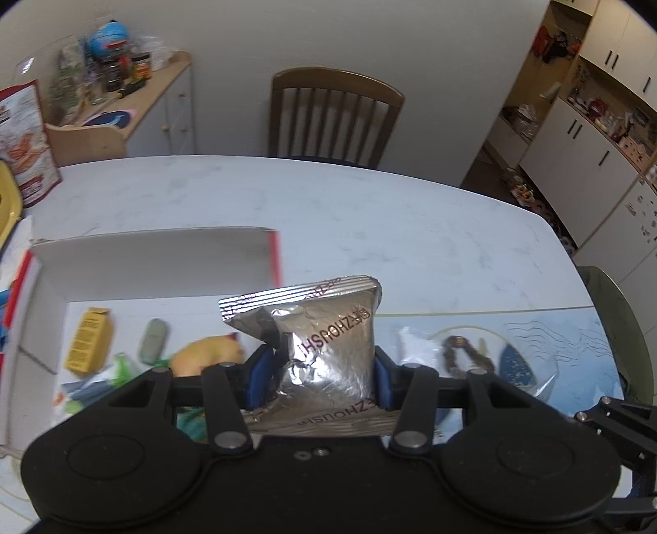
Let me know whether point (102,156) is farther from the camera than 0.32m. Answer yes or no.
Yes
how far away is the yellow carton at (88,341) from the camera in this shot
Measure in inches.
Looks like 9.6in.
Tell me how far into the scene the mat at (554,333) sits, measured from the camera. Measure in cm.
Estimated at 41.9cm.
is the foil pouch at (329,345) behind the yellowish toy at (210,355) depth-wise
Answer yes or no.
No
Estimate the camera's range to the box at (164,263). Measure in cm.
About 28.5cm from the camera.
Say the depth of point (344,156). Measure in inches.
It's roughly 43.7in from the lens.
